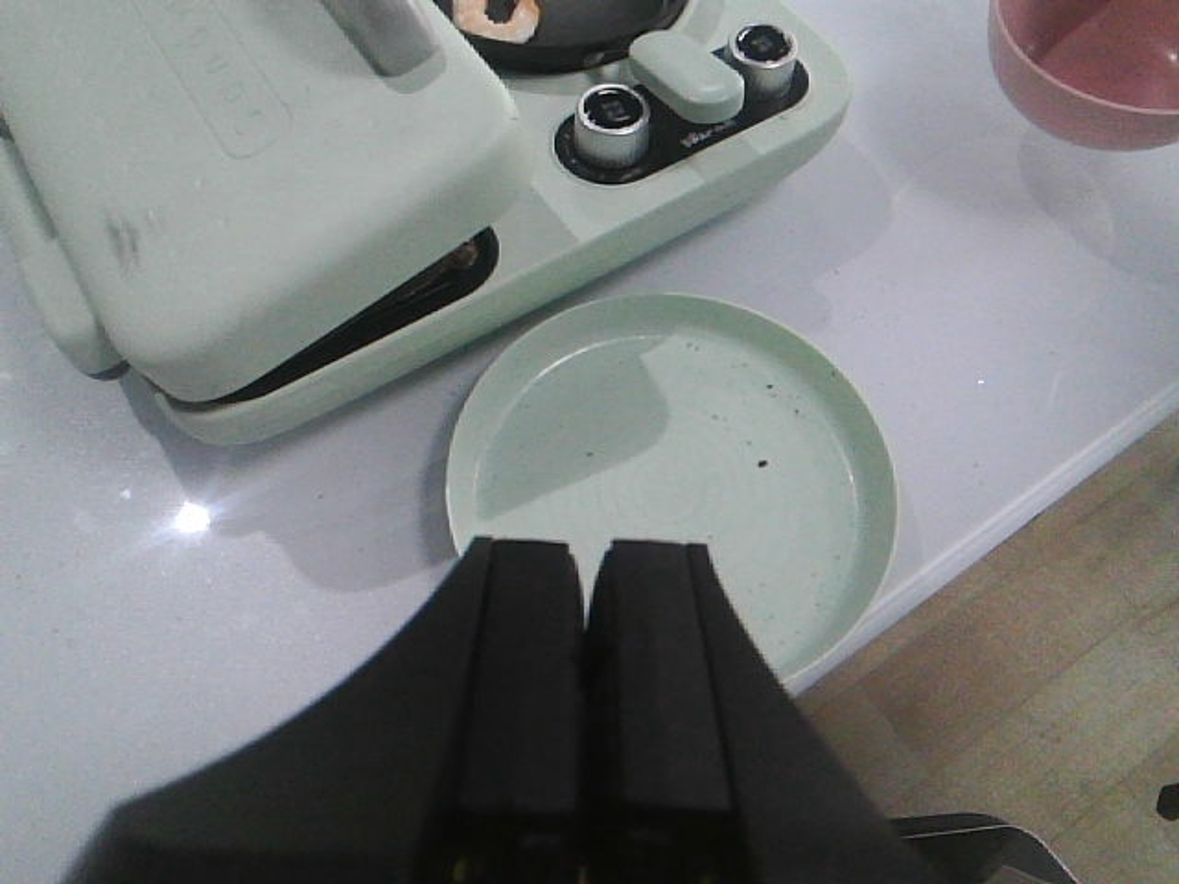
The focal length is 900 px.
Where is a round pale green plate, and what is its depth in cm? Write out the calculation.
Position in the image: (682, 418)
Opposite edges: (481, 379), (892, 546)
Apparent size = √((892 - 481)² + (546 - 379)²) = 444 px
Physical size ≈ 18.3 cm
Distance from the camera = focal length × physical size / apparent size = 900 × 18.3 / 444 = 37.1 cm
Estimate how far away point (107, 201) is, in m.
0.325
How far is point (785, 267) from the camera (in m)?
0.455
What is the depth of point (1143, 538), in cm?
123.6
